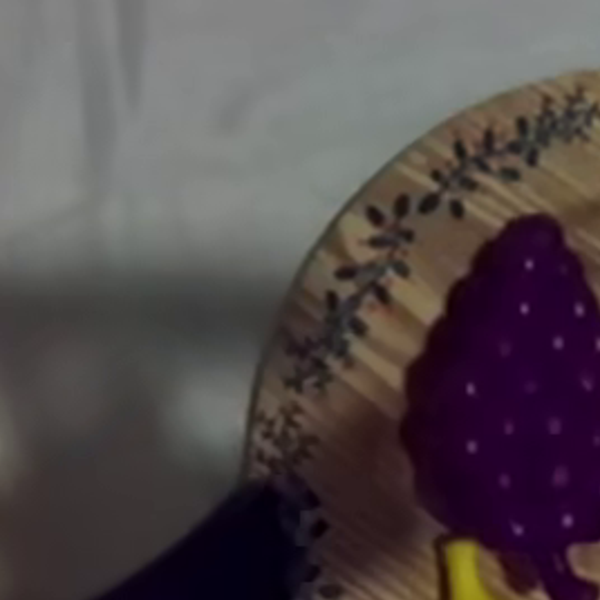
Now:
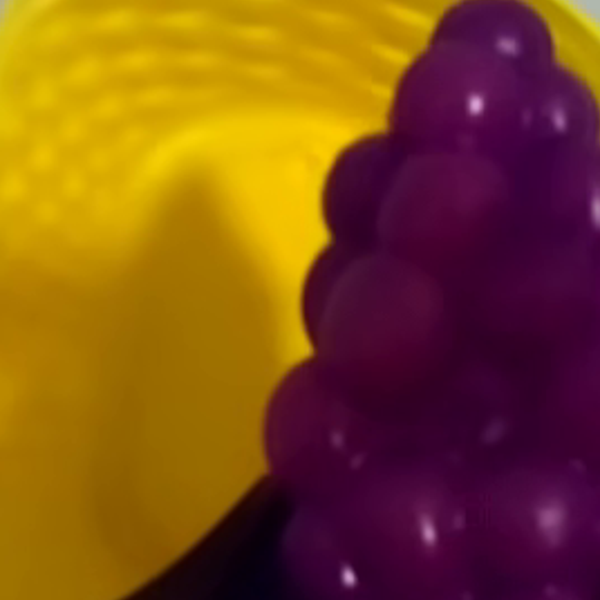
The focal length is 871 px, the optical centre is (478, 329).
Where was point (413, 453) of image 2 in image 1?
moved
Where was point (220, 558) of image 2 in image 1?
on the gripper
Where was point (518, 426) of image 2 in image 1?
moved
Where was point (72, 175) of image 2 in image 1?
out of view
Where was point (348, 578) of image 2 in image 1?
moved
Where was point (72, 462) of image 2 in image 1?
out of view
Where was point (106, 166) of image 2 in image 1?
out of view
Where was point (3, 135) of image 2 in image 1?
out of view
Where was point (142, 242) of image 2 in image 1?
out of view
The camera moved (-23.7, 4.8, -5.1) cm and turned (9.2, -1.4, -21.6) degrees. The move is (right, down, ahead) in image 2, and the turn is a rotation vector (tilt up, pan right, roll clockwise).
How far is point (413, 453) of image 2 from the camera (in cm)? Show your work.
Match in image 1: it moved, so can't triangulate
Depth: about 11.2 cm
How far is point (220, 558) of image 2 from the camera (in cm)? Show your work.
Match in image 1: it moves with the camera, so can't triangulate
Depth: about 10.0 cm
